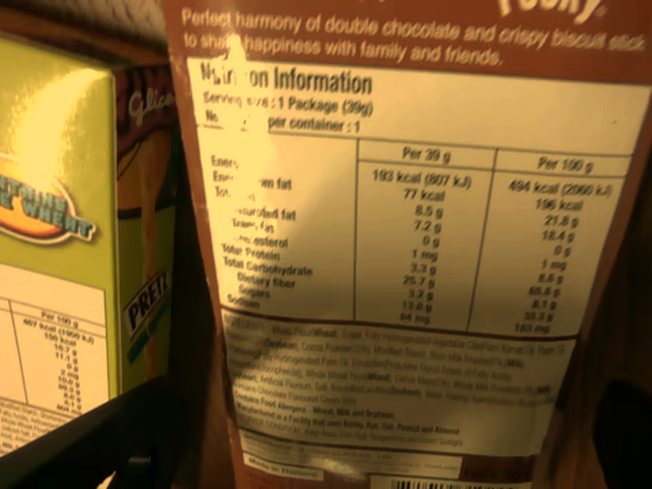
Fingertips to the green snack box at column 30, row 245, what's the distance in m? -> 0.079 meters
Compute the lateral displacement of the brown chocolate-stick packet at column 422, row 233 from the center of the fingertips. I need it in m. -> right by 0.007 meters
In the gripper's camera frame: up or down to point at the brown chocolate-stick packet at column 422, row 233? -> up
